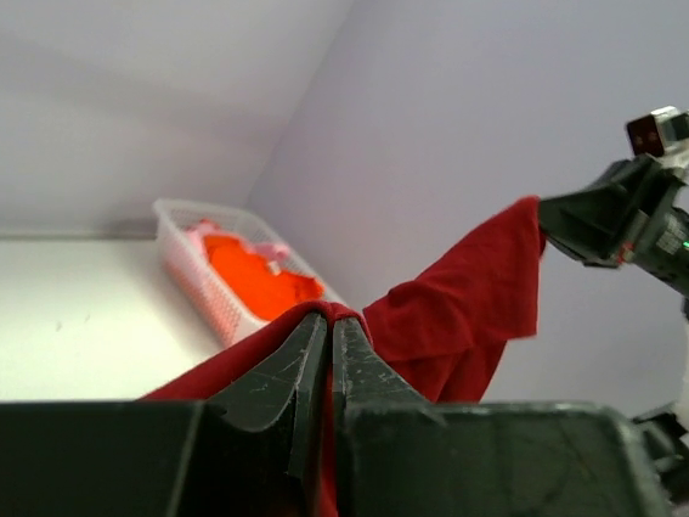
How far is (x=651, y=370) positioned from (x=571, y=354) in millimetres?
118

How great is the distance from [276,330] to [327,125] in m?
0.919

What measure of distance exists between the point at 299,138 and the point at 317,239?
0.226 meters

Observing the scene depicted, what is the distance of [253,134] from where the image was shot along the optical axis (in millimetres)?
1015

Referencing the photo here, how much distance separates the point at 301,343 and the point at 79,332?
641mm

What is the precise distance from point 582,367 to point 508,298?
517 millimetres

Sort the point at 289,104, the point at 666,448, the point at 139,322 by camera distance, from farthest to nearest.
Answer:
the point at 289,104, the point at 139,322, the point at 666,448

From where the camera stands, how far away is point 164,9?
2.315ft

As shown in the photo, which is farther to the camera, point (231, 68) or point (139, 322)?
point (231, 68)

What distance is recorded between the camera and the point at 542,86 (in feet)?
2.591

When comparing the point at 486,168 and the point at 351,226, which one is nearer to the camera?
the point at 486,168

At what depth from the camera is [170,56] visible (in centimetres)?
76.3

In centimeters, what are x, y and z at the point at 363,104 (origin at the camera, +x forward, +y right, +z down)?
(96.3, 3.9, -31.0)

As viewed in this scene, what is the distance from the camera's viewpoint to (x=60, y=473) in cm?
3.0

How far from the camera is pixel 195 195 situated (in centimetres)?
101.0

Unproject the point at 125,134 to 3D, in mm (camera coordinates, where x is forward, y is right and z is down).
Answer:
(795, -364, -206)

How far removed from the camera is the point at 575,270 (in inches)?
30.95

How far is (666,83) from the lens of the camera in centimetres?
70.3

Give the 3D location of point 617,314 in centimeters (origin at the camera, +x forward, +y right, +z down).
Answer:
(75.6, 44.2, 9.0)

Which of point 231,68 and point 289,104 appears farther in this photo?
point 289,104

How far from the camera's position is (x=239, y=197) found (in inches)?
44.25

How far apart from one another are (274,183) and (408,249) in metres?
0.364

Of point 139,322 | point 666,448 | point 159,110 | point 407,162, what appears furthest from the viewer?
point 407,162
